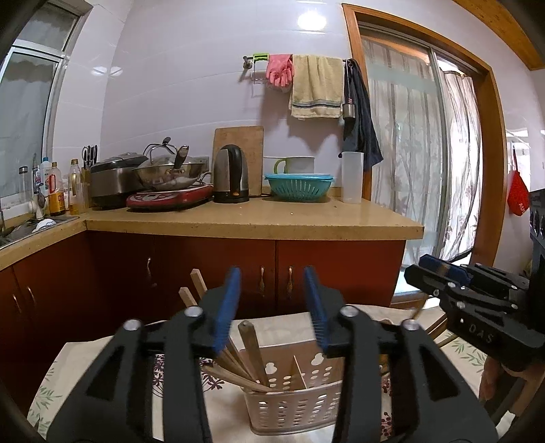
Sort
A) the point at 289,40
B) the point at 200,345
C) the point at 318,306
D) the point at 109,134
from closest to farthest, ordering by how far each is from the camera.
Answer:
the point at 200,345, the point at 318,306, the point at 289,40, the point at 109,134

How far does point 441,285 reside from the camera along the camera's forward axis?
0.120 meters

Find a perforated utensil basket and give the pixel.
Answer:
[293,402]

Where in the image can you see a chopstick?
(254,354)

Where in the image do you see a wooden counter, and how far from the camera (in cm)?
(252, 223), 50.3 cm

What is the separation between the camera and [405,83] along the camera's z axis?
1.034m

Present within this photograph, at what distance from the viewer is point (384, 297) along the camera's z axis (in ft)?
1.796

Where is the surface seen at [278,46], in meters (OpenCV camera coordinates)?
(0.033, -0.953, 0.864)

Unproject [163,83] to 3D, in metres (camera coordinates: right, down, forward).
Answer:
(-0.657, -0.820, 0.945)

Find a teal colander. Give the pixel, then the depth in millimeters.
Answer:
(299, 186), 776 millimeters

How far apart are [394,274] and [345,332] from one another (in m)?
0.573

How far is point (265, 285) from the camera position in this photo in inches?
21.79

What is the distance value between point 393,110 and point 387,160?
0.362 m

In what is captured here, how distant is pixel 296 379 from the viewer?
0.649 feet

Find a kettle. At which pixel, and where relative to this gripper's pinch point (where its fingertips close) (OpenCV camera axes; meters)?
[231, 174], offset (-0.155, -0.203, 0.636)

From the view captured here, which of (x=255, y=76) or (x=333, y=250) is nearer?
(x=333, y=250)

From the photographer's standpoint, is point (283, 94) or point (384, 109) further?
point (384, 109)

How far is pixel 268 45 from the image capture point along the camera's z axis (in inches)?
34.09

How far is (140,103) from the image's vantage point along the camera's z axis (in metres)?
0.977

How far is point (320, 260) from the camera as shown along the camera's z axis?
525mm

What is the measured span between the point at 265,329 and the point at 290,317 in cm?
7.4

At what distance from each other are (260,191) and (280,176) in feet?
0.684
